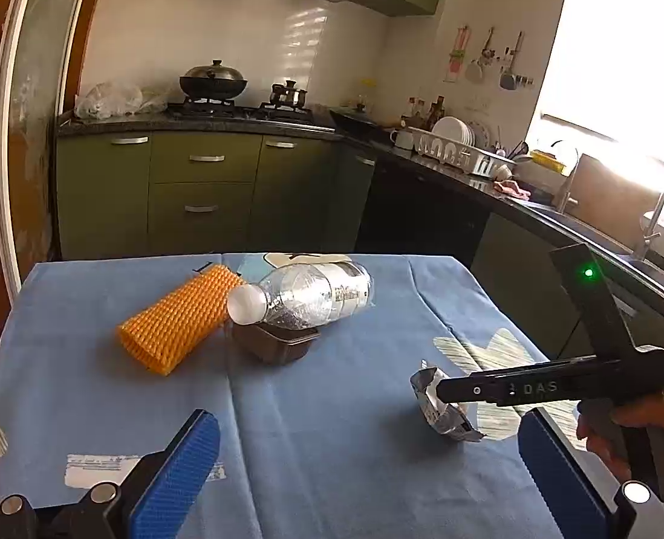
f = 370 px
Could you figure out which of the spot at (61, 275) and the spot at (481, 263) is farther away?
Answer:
The spot at (481, 263).
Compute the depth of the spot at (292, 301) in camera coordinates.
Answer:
0.328 m.
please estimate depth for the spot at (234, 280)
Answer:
0.387 m.
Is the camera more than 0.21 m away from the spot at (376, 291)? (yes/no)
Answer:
Yes.
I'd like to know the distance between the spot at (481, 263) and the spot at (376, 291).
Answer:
0.746 m.
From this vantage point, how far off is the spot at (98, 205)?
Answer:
1.277 m.
